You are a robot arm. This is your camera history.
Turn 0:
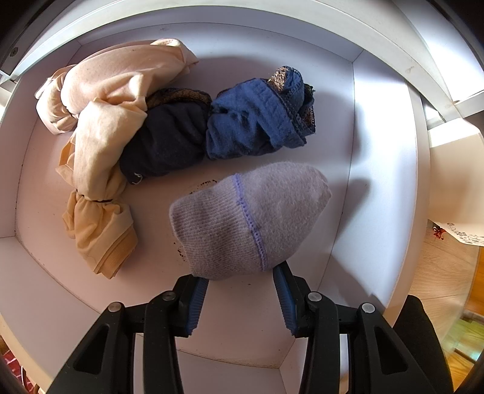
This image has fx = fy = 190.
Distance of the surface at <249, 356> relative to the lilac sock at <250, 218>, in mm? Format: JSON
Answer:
{"estimate_mm": 164}
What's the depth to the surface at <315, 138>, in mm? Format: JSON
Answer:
{"estimate_mm": 152}
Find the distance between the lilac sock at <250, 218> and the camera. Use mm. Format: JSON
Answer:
{"estimate_mm": 86}
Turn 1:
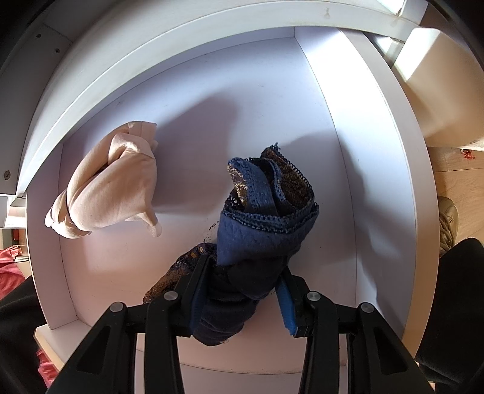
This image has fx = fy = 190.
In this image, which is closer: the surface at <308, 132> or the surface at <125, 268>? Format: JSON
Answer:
{"estimate": "surface at <308, 132>"}
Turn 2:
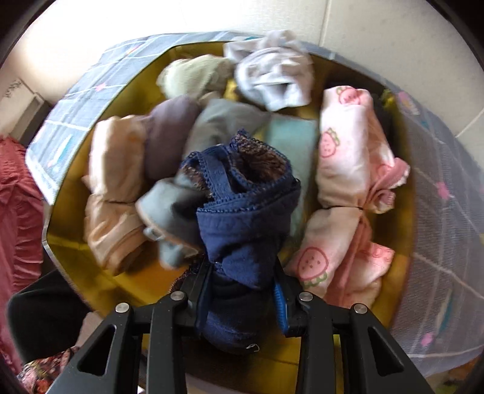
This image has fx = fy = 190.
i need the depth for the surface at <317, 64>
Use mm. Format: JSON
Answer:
{"estimate_mm": 151}
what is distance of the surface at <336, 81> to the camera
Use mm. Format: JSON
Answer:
{"estimate_mm": 157}
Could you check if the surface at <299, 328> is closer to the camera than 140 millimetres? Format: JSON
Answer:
{"estimate": true}
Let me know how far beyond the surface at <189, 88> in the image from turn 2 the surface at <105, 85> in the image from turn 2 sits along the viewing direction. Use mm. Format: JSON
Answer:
{"estimate_mm": 120}
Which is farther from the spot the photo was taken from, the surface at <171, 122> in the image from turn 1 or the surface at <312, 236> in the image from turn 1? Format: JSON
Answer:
{"estimate": "surface at <171, 122> in the image from turn 1"}
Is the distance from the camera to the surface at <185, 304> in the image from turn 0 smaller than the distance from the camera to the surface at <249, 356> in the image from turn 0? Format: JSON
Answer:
{"estimate": true}
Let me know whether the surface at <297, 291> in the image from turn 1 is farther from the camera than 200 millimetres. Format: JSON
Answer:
{"estimate": false}
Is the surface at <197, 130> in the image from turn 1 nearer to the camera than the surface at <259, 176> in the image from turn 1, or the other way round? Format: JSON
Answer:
{"estimate": "surface at <259, 176> in the image from turn 1"}
